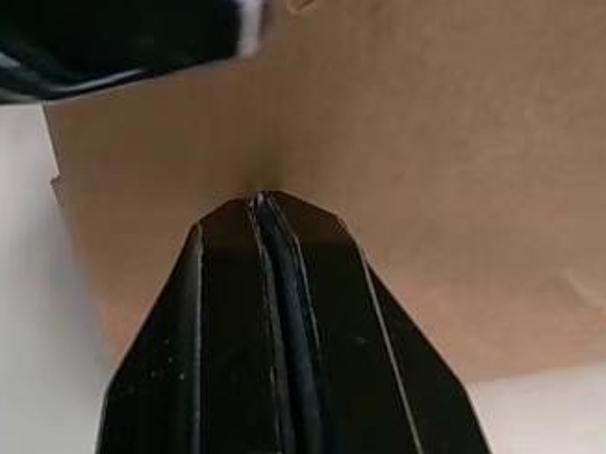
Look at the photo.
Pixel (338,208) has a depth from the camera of 9.9 cm.
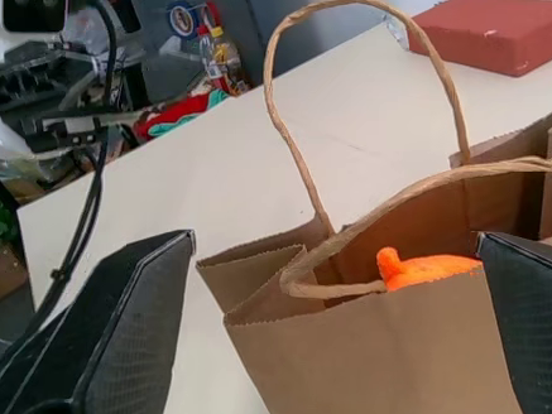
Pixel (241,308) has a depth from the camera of 19.6 cm.
